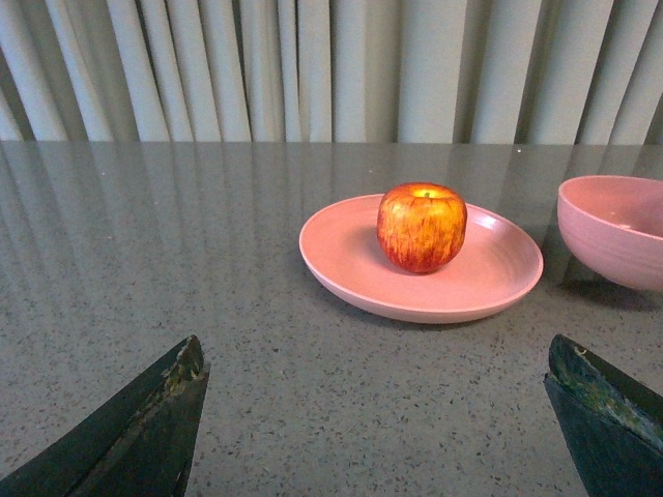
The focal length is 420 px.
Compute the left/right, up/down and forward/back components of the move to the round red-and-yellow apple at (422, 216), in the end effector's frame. right 5.6 centimeters, down 5.3 centimeters and forward 18.8 centimeters
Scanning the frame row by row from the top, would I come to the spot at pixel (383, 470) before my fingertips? no
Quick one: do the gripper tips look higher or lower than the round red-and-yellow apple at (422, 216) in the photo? lower
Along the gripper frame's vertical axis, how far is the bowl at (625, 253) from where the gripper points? down 5.7 centimeters
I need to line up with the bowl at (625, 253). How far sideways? right 17.4 centimeters
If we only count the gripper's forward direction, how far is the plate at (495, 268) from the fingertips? 20.3 centimeters
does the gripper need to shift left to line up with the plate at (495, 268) no
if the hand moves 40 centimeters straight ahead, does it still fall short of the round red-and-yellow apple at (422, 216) no
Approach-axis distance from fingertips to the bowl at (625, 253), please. 14.3 centimeters
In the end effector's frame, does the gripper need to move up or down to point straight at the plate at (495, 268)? down
